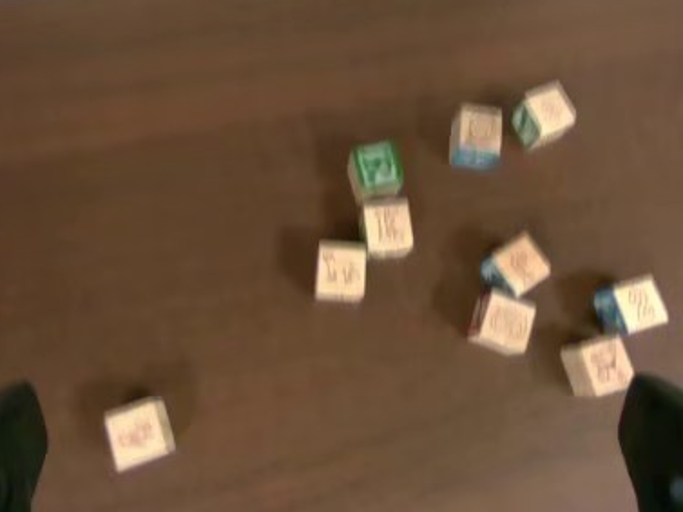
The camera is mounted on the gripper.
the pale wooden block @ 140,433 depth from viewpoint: 13.2 in.
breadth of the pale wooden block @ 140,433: 1.3 in.
